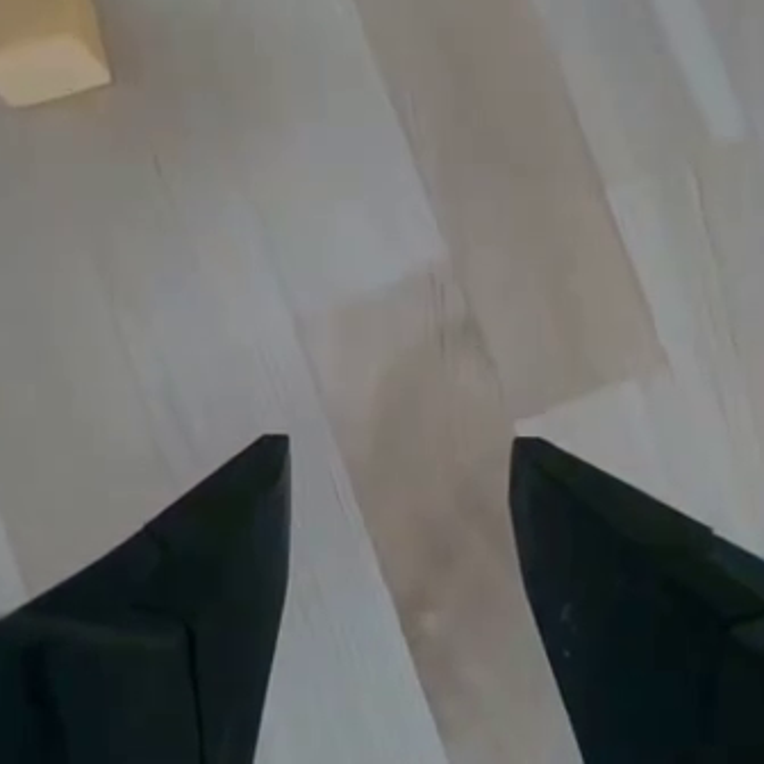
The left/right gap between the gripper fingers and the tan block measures 8.5 cm to the left.
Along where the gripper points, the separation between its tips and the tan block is 10.3 cm.
